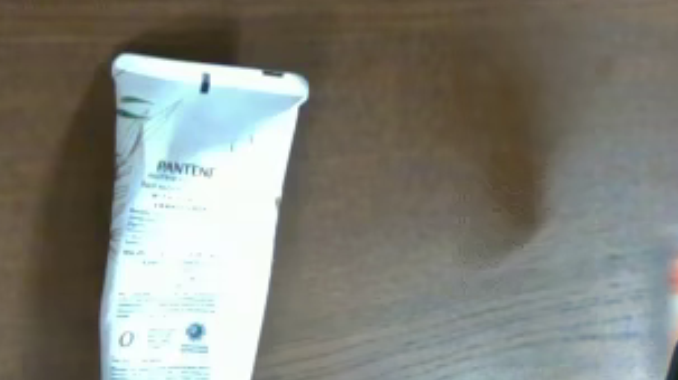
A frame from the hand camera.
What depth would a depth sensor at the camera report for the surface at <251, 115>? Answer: 26.6 centimeters.
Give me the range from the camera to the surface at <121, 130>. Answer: 26.8 centimeters.
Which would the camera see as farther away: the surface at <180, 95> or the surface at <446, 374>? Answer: The surface at <446, 374>.
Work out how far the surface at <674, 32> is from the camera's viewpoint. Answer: 34.8 centimeters.
